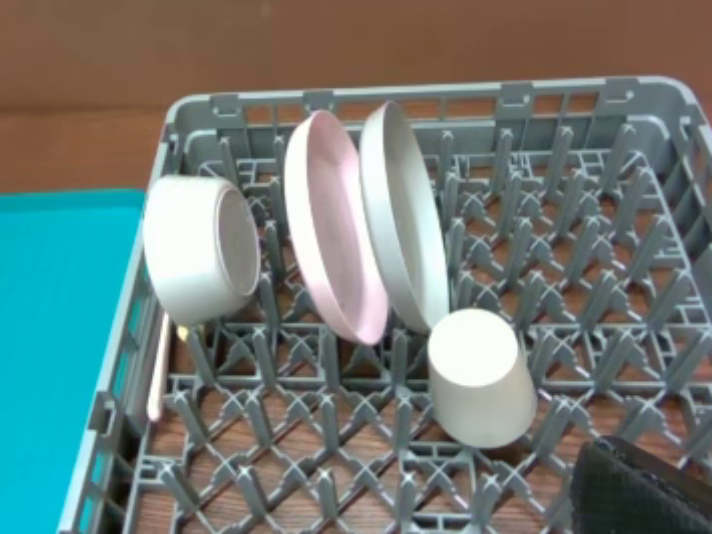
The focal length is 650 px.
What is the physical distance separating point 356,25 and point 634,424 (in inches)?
18.24

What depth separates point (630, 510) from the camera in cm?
8.8

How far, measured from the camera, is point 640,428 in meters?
0.506

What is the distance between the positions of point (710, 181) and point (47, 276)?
61.6 centimetres

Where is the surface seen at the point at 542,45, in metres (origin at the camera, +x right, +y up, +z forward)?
(0.195, 0.236, 0.709)

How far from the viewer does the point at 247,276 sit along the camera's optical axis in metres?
0.487

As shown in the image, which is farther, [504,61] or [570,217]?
[504,61]

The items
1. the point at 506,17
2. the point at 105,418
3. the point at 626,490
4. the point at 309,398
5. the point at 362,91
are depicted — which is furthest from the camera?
the point at 506,17

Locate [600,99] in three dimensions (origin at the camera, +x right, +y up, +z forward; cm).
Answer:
(22.9, 16.0, 64.5)

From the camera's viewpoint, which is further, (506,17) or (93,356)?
(506,17)

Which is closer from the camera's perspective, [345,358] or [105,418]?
[105,418]

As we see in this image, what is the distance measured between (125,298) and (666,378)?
42.1 centimetres

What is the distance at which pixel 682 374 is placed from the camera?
1.726ft

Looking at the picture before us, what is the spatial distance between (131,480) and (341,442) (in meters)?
0.162

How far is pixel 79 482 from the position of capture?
409mm

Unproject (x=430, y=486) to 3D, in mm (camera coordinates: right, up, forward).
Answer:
(51, -158, 492)

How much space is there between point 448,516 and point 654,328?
9.34 inches

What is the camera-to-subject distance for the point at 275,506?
1.598ft

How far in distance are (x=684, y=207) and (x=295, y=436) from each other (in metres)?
0.401

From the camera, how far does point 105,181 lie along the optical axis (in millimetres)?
710

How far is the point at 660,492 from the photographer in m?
0.082

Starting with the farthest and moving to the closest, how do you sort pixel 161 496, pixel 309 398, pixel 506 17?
pixel 506 17, pixel 309 398, pixel 161 496

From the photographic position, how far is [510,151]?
0.633 m
